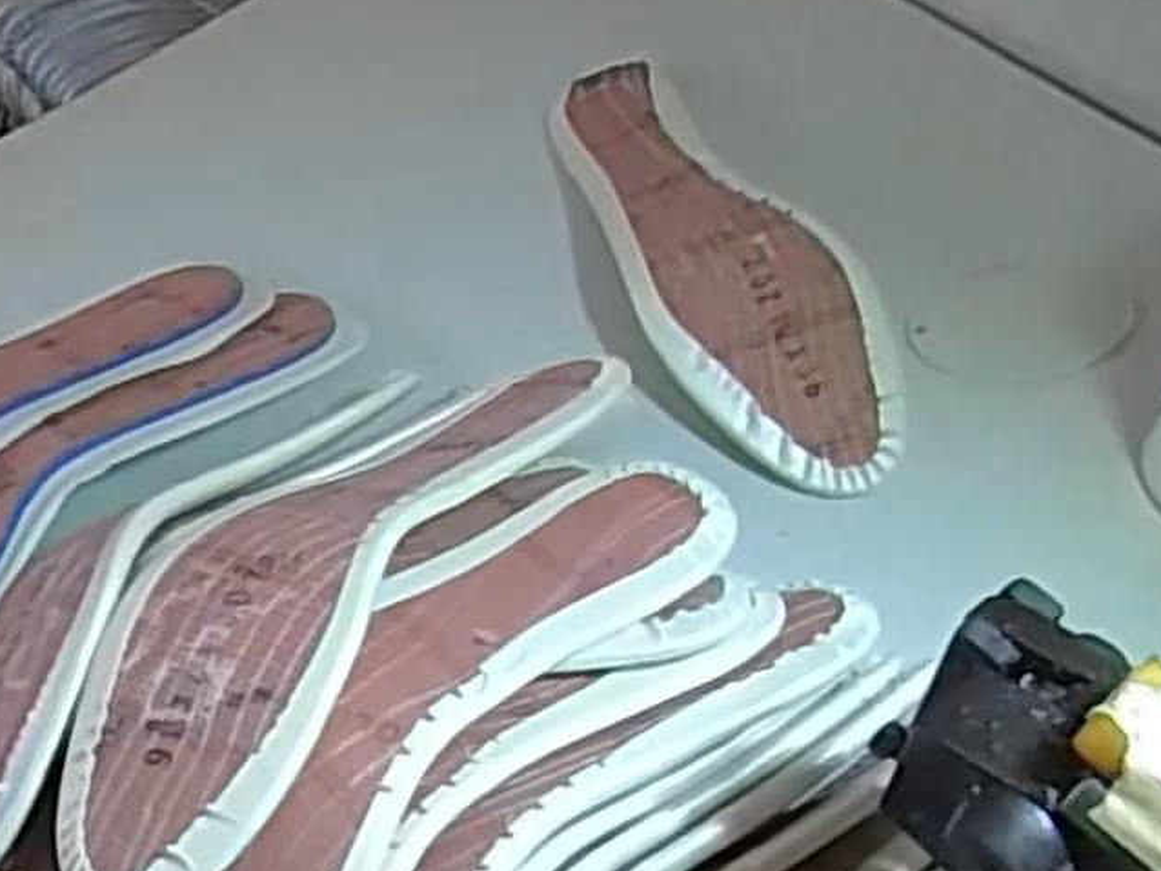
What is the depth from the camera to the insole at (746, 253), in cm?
51.9
